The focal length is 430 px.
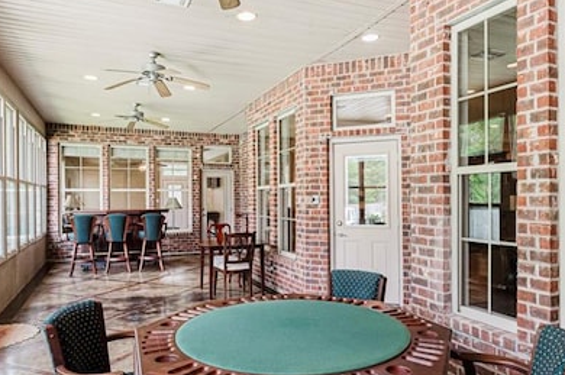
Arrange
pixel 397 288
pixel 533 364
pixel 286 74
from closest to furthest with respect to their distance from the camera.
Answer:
1. pixel 533 364
2. pixel 397 288
3. pixel 286 74

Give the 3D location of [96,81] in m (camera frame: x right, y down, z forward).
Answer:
(-2.57, -1.47, 6.25)

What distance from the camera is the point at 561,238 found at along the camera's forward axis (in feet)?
7.23

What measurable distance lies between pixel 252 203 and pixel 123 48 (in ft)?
11.1

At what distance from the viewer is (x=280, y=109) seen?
6.25 metres

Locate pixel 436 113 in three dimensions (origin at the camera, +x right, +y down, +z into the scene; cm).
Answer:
(109, -52, 300)

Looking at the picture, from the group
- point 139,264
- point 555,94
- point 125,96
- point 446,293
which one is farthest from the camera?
point 139,264

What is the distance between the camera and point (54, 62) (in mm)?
5418

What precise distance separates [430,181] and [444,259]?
1.84 ft

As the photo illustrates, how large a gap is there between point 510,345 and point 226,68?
441 cm

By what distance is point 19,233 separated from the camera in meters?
6.68

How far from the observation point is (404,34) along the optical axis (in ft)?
13.6

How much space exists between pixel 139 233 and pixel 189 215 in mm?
2551

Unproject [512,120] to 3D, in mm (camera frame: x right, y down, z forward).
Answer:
(1437, -414, 2621)

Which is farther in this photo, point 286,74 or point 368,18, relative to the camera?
point 286,74

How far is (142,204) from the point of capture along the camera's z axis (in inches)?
422

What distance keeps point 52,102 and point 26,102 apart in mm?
387

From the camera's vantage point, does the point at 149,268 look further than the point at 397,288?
Yes

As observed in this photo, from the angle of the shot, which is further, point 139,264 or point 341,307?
point 139,264

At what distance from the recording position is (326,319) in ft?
7.08

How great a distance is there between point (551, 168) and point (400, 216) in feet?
8.62

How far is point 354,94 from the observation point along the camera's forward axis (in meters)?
5.09

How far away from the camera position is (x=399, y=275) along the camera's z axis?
4.83m
